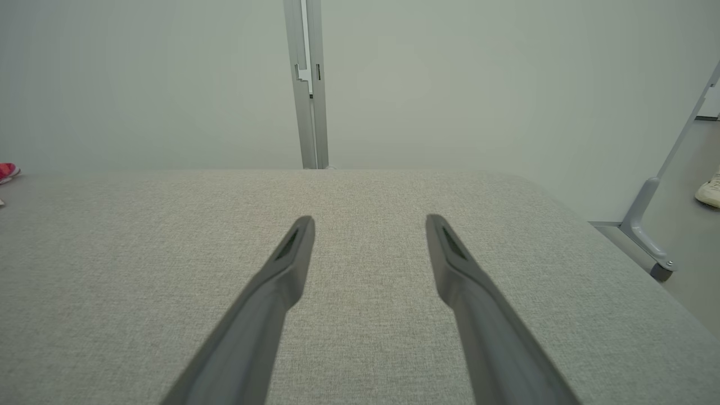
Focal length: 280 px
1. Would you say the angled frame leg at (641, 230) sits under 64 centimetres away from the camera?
no
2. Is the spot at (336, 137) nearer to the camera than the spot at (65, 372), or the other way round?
the spot at (65, 372)
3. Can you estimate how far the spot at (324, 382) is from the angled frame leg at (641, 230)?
113.4 centimetres
